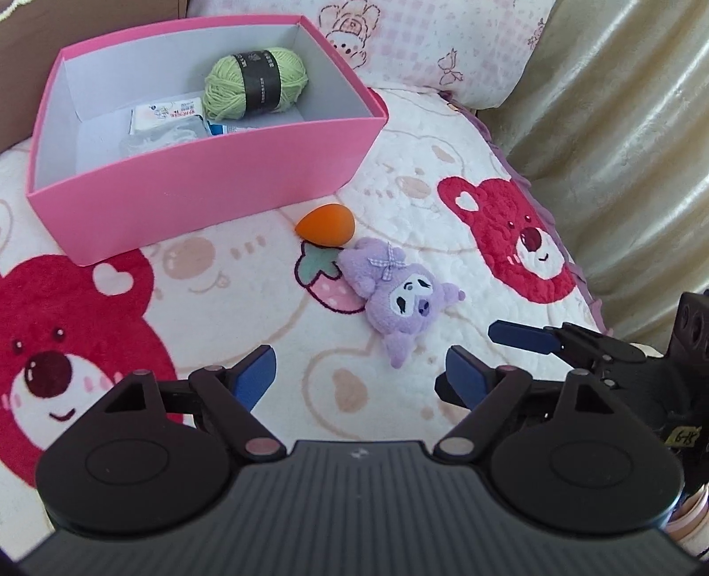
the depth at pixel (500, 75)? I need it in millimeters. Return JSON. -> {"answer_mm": 521}
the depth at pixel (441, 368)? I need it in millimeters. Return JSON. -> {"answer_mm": 290}
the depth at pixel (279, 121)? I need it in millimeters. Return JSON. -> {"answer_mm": 347}
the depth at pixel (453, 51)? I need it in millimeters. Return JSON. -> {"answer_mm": 445}
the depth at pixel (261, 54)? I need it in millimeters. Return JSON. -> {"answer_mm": 289}
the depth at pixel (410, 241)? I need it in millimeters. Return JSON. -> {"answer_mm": 346}
